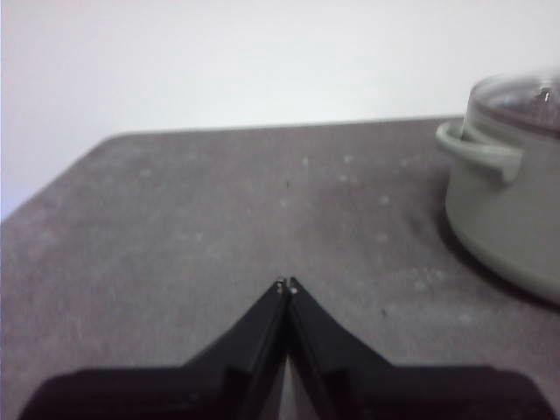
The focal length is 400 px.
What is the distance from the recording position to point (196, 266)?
375mm

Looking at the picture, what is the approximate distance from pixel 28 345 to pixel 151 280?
4.00 inches

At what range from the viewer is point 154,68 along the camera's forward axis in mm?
729

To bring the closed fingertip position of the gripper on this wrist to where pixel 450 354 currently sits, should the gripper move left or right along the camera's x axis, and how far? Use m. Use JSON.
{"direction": "right", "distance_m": 0.111}

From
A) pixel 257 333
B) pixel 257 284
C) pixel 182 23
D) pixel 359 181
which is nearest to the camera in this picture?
pixel 257 333

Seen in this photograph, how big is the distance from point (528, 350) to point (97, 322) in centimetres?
31.6

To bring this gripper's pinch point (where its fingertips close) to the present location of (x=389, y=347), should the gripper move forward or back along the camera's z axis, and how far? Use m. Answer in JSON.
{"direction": "forward", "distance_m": 0.146}

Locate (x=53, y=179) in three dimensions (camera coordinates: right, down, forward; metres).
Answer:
(-0.341, -0.045, 0.586)

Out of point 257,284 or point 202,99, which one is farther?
point 202,99

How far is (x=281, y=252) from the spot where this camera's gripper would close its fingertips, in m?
0.257

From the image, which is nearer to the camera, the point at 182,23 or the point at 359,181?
the point at 359,181

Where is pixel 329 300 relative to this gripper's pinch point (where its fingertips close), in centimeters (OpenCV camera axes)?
(3.5, 4.7, 19.2)

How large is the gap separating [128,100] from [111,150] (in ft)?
0.372

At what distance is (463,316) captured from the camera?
0.989ft

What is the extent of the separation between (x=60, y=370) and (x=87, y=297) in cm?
7.7

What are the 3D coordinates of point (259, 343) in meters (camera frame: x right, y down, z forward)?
(-0.006, 0.029, 0.088)

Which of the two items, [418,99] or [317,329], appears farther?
[418,99]

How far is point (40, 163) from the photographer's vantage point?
0.790 meters

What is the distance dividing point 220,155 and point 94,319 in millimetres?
376

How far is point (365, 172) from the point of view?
0.553 m

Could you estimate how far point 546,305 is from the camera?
1.003 feet

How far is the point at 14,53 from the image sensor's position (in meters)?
0.702

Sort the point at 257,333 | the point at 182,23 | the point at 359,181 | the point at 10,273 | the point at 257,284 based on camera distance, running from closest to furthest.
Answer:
the point at 257,333 → the point at 257,284 → the point at 10,273 → the point at 359,181 → the point at 182,23

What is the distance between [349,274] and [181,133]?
0.528 metres

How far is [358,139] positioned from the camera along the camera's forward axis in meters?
0.676

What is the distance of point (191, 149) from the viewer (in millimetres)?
682

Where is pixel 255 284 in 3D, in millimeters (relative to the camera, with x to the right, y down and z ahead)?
(-27, 65, 347)
